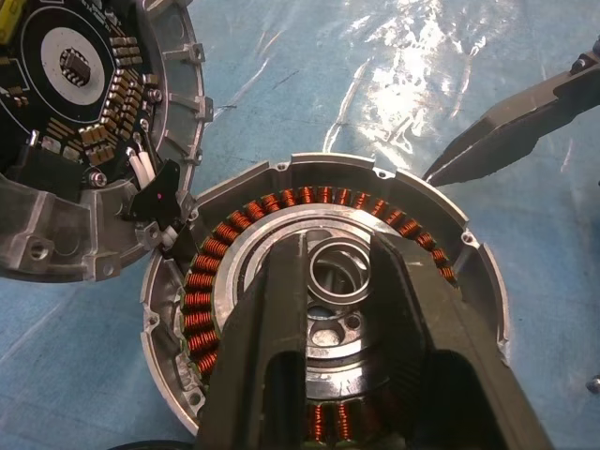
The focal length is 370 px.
Query: Between the surface at (315,294) and the surface at (61,213), which is further from where the shot was taken? Answer in a sentence.
Result: Ranking the surface at (61,213) and the surface at (315,294) by depth, the farther comes out as the surface at (315,294).
Query: Between the surface at (525,17) and the surface at (89,194), which is at greater depth? Answer in a sentence.
Result: Comparing how far the surface at (525,17) and the surface at (89,194) are from the camera, the farther is the surface at (525,17).
Query: Which is the far one, the surface at (514,309) or the surface at (412,297)? Answer in a sentence.
Result: Of the surface at (514,309) and the surface at (412,297), the more distant from the viewpoint is the surface at (514,309).
Query: What's the range from the camera to the surface at (117,262) in centimeters? Answer in a sentence.
Result: Seen from the camera, the surface at (117,262) lies at a depth of 8.6 centimeters.
Query: How far does the surface at (412,297) sit from the surface at (117,262) in centimeters? Answer in a sentence.
Result: The direct distance between the surface at (117,262) and the surface at (412,297) works out to 6.6 centimeters.
